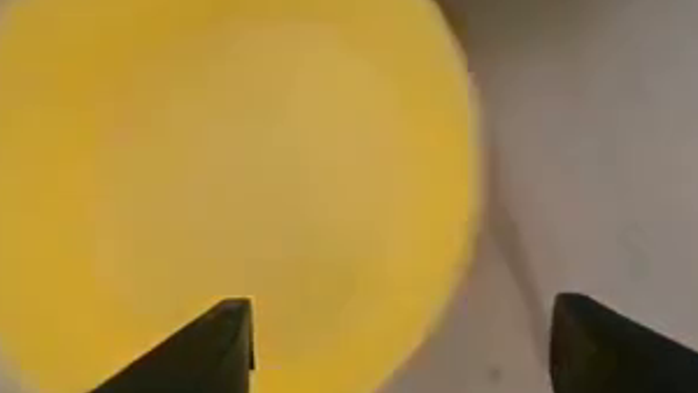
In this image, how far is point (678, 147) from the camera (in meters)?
0.18

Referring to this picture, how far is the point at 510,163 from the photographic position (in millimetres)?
183

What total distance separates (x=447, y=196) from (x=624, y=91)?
0.07 meters

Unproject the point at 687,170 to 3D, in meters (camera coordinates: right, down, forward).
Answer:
(0.079, -0.006, 0.175)

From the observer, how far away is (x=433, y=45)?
0.14 metres

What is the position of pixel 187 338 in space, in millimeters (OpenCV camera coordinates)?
(-19, 17, 87)

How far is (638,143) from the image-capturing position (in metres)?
0.18

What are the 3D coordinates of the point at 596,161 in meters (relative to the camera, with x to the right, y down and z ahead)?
(0.059, -0.008, 0.179)

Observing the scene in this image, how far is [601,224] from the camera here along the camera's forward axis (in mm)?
177

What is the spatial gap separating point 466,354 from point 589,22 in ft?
0.28

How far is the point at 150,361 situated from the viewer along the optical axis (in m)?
0.08

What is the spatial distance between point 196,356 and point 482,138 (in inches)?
4.62

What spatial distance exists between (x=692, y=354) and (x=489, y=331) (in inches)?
3.84

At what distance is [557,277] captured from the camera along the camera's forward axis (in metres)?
0.18

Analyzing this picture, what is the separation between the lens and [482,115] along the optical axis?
0.19 meters

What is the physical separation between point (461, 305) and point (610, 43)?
73 millimetres

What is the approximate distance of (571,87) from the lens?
18.2 centimetres
